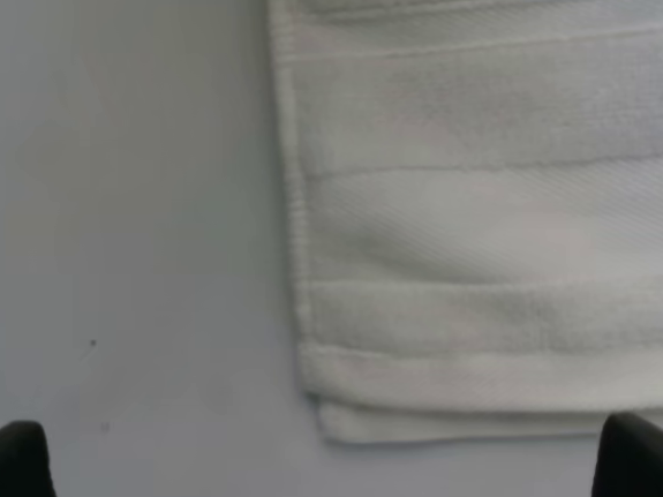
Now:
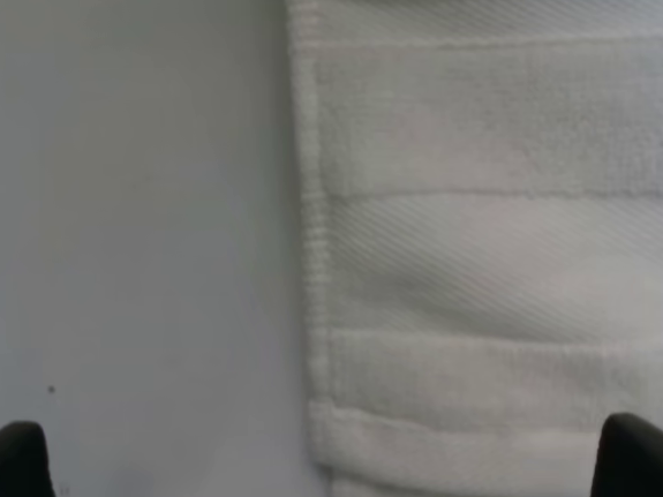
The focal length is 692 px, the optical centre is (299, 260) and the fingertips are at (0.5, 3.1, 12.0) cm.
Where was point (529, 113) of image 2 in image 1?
[460, 104]
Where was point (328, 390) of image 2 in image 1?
[311, 331]
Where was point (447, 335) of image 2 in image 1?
[402, 282]
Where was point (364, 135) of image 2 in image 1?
[333, 127]
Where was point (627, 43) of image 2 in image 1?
[533, 45]
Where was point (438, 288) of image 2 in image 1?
[393, 245]
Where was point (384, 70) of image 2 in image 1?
[346, 76]
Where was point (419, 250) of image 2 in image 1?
[377, 215]
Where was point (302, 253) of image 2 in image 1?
[286, 222]
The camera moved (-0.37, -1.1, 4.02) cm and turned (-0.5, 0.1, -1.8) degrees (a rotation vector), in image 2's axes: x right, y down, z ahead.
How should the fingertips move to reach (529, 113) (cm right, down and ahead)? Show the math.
Match in image 1: (460, 104)
Lens distortion: small
Corrected for the turn = (460, 104) rotated by (0.5, -0.1, 1.8) degrees = (464, 103)
Disparity in x = 464 − 529 = -65 px
Pixels from centre = 464 − 299 = 165 px
Depth = (focal length × move right − pixels from centre × move ahead) ÷ disparity = (692 × (-0.37) − 165 × 4.02) ÷ (-65) = (-256.04 − 663.3) ÷ (-65) = -919.34 ÷ (-65) = 14.1 cm
Right of the camera = (x − centre x) × depth ÷ focal length = (529 − 299) × 14.1 ÷ 692 = 4.7 cm
Down from the camera = (y − centre y) × depth ÷ focal length = (113 − 260) × 14.1 ÷ 692 = -3.0 cm
From the fingertips = (right, down, depth) − fingertips = (4.7, -3.0, 14.1) − (0.5, 3.1, 12.0) = (4.2, -6.1, 2.1) cm
Between the fingers? no
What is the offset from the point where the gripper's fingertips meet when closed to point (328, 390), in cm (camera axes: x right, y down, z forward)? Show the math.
Match in image 1: (311, 331)
Lens distortion: small
Corrected for the turn = (311, 331) rotated by (0.5, -0.1, 1.8) degrees = (308, 325)
Disparity in y = 325 − 390 = -65 px
Pixels from centre = 325 − 260 = 65 px
Depth = (focal length × move down − pixels from centre × move ahead) ÷ disparity = (692 × (-1.1) − 65 × 4.02) ÷ (-65) = (-761.2 − 261.3) ÷ (-65) = -1022.5 ÷ (-65) = 15.7 cm
Right of the camera = (x − centre x) × depth ÷ focal length = (328 − 299) × 15.7 ÷ 692 = 0.7 cm
Down from the camera = (y − centre y) × depth ÷ focal length = (390 − 260) × 15.7 ÷ 692 = 2.9 cm
From the fingertips = (right, down, depth) − fingertips = (0.7, 2.9, 15.7) − (0.5, 3.1, 12.0) = (0.2, -0.2, 3.7) cm
Between the fingers? no
